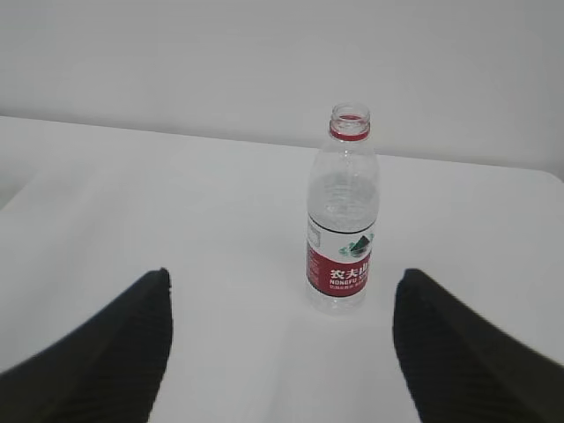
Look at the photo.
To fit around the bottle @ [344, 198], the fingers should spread 5.9 cm.
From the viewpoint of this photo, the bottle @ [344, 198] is 35.4 cm away.
